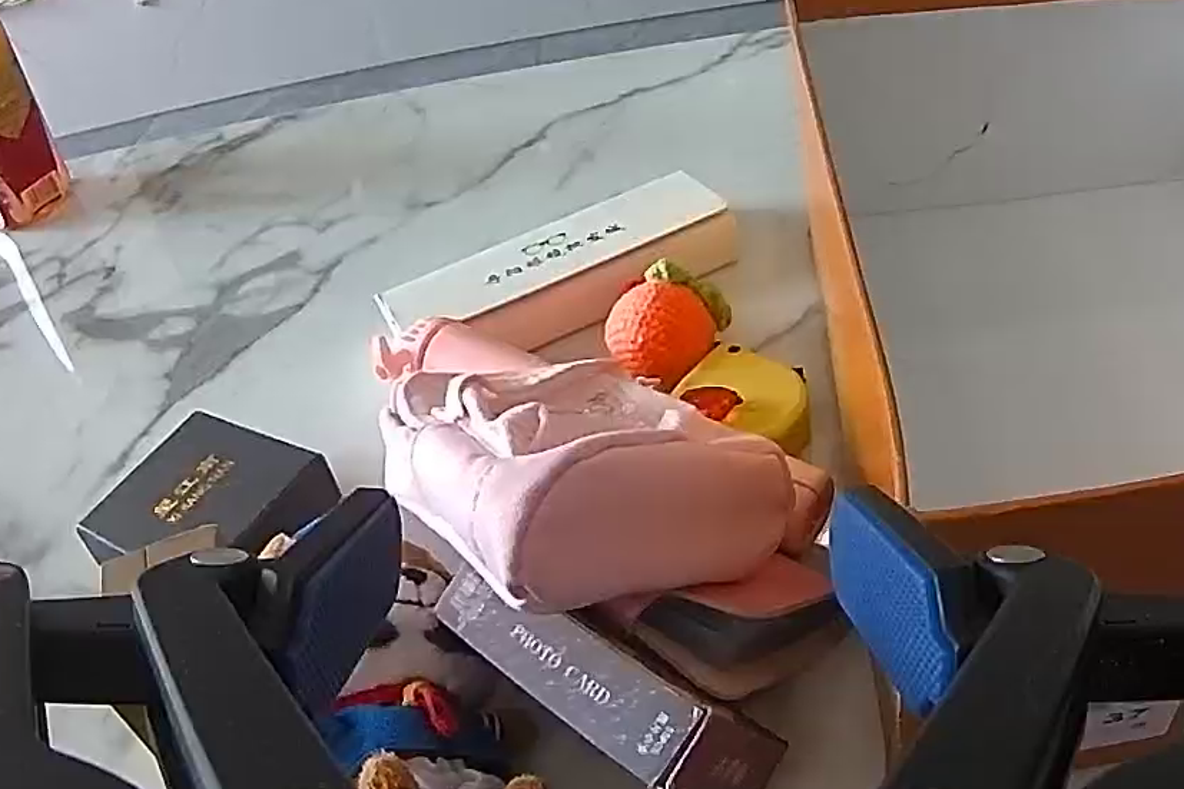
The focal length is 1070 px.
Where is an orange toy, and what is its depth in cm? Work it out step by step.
Pixel: (657, 330)
Edge pixels: (629, 287), (702, 360)
Span in pixels = √((702 - 629)² + (360 - 287)²) = 103 px
Actual span ≈ 3.9 cm
Depth = focal length · actual span / span in pixels = 1070 · 3.9 / 103 = 40.5 cm
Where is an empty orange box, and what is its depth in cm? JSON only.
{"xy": [1134, 544], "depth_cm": 19.7}
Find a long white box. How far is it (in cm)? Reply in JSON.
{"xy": [561, 251], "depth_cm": 46.8}
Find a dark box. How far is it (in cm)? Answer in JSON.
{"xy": [218, 494], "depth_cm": 36.1}
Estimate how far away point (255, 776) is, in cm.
6.3
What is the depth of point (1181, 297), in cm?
40.6
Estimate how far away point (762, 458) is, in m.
0.268
